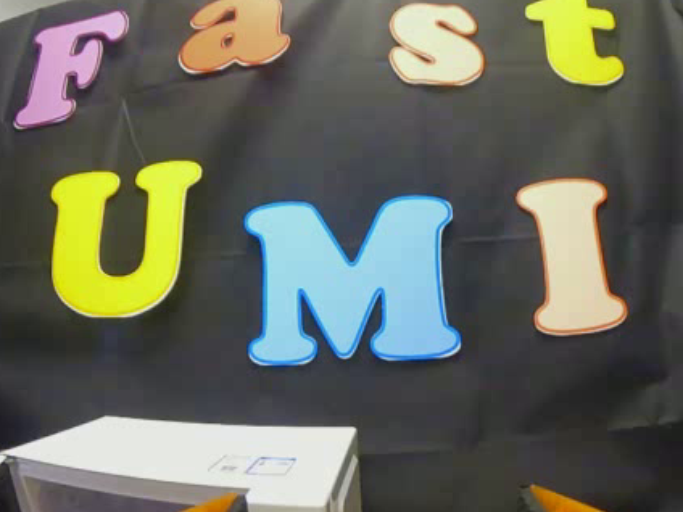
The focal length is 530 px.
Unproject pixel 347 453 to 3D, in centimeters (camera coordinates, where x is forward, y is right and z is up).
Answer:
(61.3, 0.4, -28.4)

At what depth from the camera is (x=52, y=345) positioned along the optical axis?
2.828 ft

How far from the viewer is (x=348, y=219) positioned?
2.882 feet

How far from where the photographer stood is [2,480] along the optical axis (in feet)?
1.448

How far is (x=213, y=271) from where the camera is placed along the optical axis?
874mm

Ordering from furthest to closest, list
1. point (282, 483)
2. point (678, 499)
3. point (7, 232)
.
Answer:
point (7, 232) → point (678, 499) → point (282, 483)

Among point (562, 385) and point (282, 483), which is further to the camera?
point (562, 385)

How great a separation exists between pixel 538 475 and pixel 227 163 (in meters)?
0.830

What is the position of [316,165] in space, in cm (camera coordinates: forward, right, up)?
(90.4, -4.5, 18.4)

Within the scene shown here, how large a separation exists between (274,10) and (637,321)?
100.1 cm

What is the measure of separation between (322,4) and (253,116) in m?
0.338

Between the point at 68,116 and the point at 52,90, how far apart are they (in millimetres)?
107

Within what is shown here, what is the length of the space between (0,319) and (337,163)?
753 mm

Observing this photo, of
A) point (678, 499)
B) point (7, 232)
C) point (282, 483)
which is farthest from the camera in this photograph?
point (7, 232)

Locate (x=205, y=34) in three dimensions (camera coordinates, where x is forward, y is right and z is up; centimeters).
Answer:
(98.6, -29.6, 53.6)

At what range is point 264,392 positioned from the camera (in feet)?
2.708

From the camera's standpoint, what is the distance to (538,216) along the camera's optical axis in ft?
2.791

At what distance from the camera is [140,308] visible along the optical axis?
86.0 cm

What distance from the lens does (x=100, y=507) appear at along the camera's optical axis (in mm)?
504

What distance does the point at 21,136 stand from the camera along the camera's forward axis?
954 millimetres

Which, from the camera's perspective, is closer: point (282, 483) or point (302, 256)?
point (282, 483)

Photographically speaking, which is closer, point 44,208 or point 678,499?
point 678,499

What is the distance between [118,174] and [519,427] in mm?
895
